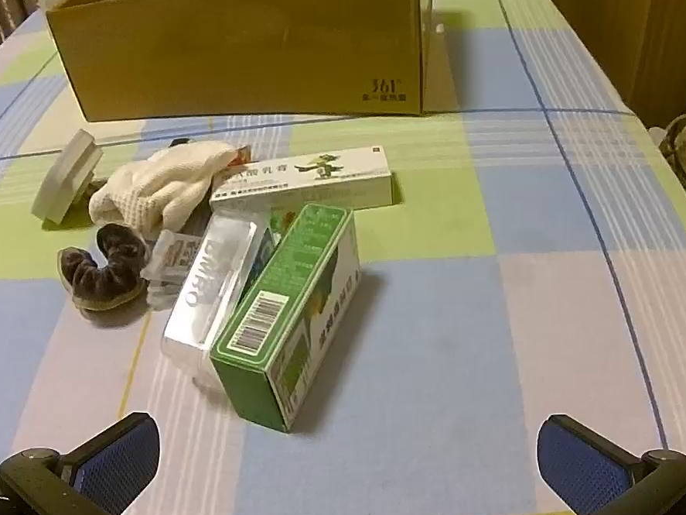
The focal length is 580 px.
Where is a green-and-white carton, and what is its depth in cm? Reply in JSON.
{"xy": [271, 351], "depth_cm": 27.7}
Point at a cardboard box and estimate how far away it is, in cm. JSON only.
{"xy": [283, 15], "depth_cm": 42.2}
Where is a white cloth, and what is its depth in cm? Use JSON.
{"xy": [155, 193], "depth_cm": 37.2}
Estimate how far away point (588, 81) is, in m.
0.510
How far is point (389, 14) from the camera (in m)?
0.412
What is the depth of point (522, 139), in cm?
45.3
